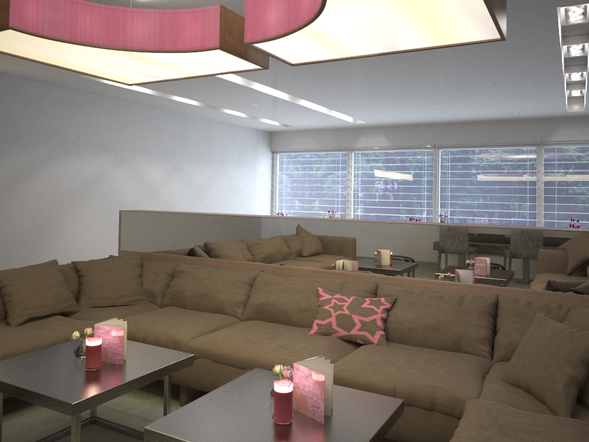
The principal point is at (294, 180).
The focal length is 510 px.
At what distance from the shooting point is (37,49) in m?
2.68

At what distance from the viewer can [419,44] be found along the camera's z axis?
2.46 meters

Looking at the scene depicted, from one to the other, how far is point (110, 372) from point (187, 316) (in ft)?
3.43

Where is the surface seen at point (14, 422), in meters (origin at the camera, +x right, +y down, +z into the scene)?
(-1.41, 1.21, 2.55)

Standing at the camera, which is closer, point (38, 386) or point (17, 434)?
point (38, 386)

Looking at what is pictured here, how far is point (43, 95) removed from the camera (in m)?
6.36

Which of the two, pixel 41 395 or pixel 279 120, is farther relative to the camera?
pixel 279 120

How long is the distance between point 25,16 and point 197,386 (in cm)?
201

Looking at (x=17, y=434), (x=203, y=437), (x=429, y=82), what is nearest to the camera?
(x=203, y=437)

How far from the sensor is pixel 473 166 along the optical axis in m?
9.18

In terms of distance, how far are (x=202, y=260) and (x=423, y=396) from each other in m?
2.07

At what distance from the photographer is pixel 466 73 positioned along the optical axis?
5510mm

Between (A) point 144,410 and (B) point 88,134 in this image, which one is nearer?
(A) point 144,410

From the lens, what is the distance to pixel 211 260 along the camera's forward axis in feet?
12.1

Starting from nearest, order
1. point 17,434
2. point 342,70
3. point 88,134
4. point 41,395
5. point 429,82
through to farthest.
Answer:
point 41,395, point 17,434, point 342,70, point 429,82, point 88,134

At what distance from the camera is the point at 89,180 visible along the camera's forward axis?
696cm

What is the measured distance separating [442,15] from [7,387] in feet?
7.45

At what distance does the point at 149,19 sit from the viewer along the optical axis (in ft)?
8.71

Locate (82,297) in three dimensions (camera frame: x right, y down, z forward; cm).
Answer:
(-139, 76, 334)

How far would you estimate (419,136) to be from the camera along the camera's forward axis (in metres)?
9.52

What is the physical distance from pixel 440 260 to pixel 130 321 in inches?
72.9

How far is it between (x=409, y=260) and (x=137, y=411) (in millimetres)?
1713

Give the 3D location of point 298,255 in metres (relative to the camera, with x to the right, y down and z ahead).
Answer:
(0.02, 0.49, 3.36)
